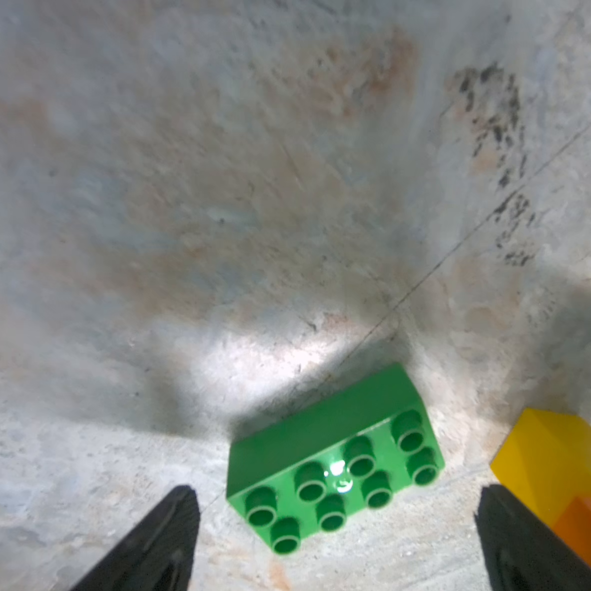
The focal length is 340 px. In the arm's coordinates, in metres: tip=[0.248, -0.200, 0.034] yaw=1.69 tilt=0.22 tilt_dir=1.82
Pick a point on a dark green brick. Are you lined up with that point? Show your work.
Dark green brick: pixel (334, 463)
Where the gripper would land: (332, 472)
Gap right in the picture ≈ 0.001 m
Gap up in the picture ≈ 0.002 m
Picture right, in the arm's axes = (cos(yaw), sin(yaw)) = (cos(1.69), sin(1.69)) = (-0.119, 0.993)
Picture up, in the arm's axes = (-sin(yaw), cos(yaw)) = (-0.993, -0.119)
Move = gap right * picture right + gap up * picture up = 0.001 * (-0.119, 0.993) + 0.002 * (-0.993, -0.119) = (-0.002, 0.001) m
Goal = tip + move = (0.248, -0.200) + (-0.002, 0.001) = (0.246, -0.199) m
Length of the move = sqrt((-0.002)^2 + 0.001^2) = 0.002 m
Lined up (within 0.02 m)? 0.002 < 0.02, so yes
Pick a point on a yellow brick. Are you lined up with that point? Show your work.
Yellow brick: pixel (539, 457)
Where the gripper would land: (332, 472)
Gap right in the picture ≈ 0.079 m
Gap up in the picture ≈ -0.015 m, ignoring height (the point only appears above the landing spot because of the viewpoint)
Picture right, in the arm's axes = (cos(yaw), sin(yaw)) = (cos(1.69), sin(1.69)) = (-0.119, 0.993)
Picture up, in the arm's axes = (-sin(yaw), cos(yaw)) = (-0.993, -0.119)
Move = gap right * picture right + gap up * picture up = 0.079 * (-0.119, 0.993) + (-0.015) * (-0.993, -0.119) = (0.005, 0.080) m
Goal = tip + move = (0.248, -0.200) + (0.005, 0.080) = (0.253, -0.120) m
Length of the move = sqrt(0.005^2 + 0.080^2) = 0.080 m
Lined up (within 0.02 m)? 0.080 >= 0.02, so no
